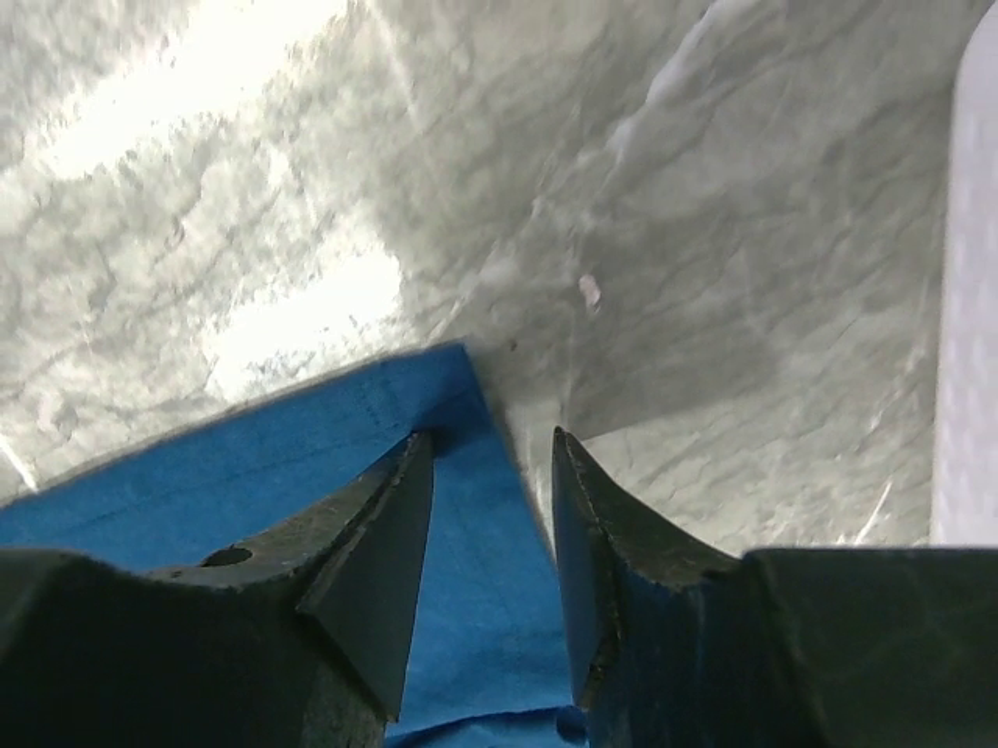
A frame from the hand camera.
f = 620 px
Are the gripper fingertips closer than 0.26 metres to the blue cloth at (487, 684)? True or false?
True.
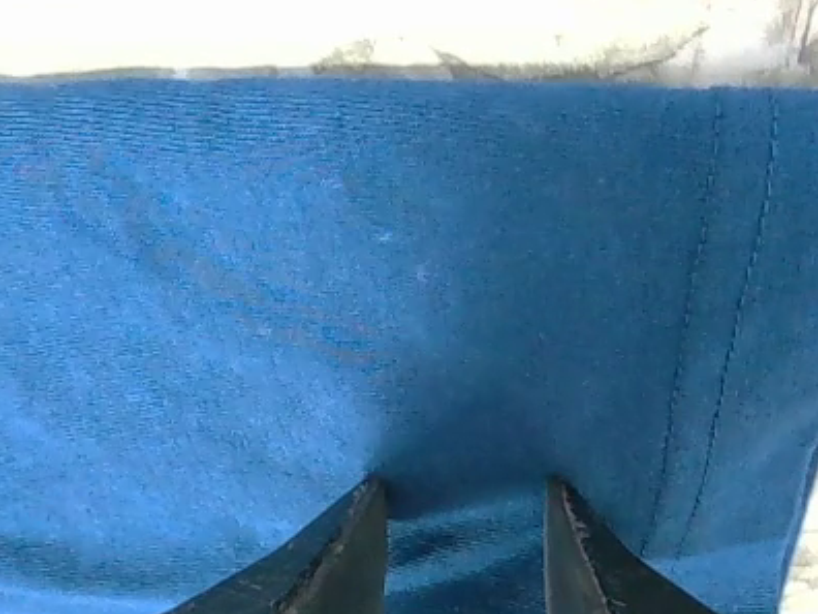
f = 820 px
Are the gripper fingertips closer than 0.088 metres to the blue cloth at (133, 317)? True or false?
True.
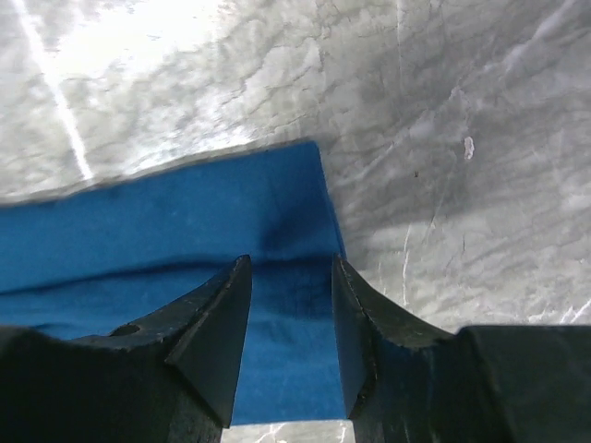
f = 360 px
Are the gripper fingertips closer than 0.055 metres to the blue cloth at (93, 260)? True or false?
False.
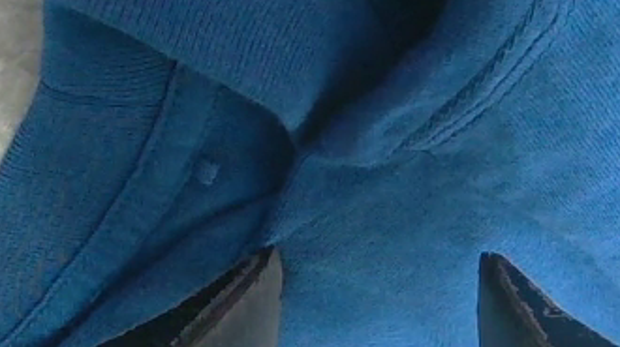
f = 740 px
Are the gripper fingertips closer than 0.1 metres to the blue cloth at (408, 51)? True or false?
True.
